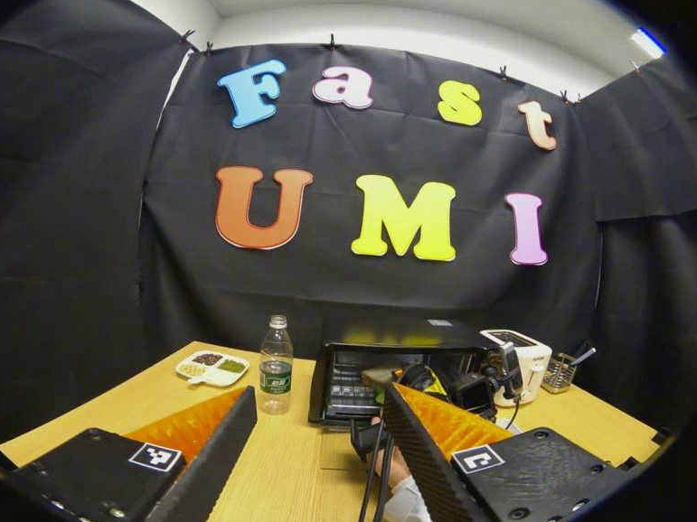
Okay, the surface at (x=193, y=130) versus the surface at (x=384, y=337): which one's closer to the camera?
the surface at (x=384, y=337)
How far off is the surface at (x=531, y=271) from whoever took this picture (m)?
approx. 0.860 m
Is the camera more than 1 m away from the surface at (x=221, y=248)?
no
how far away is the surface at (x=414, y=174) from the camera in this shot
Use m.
approx. 0.907 m
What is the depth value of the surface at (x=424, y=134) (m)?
approx. 0.910 m
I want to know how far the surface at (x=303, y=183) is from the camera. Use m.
approx. 0.872 m
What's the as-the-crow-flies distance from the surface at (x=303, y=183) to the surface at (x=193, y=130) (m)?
approx. 0.462 m
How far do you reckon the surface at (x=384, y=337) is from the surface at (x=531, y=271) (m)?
approx. 0.708 m
